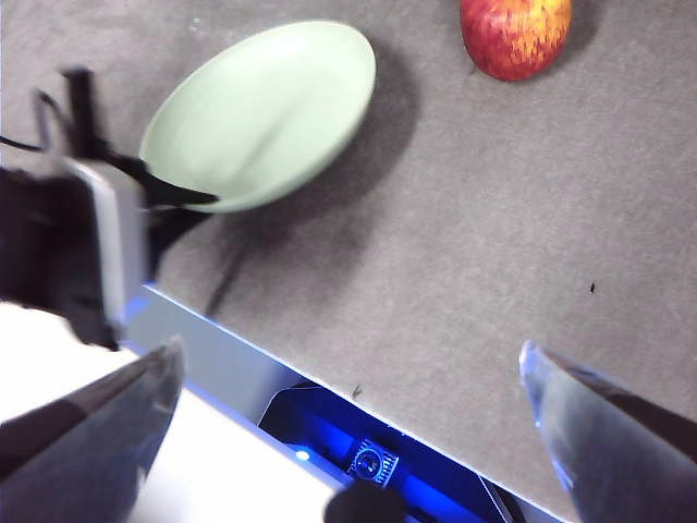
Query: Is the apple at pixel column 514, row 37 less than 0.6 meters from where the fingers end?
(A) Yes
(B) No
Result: A
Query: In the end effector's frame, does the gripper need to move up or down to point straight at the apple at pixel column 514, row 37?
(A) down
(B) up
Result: B
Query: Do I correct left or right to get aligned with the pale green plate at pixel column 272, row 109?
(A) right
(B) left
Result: B
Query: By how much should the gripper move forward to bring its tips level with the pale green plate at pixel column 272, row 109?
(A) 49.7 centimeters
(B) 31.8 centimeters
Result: B
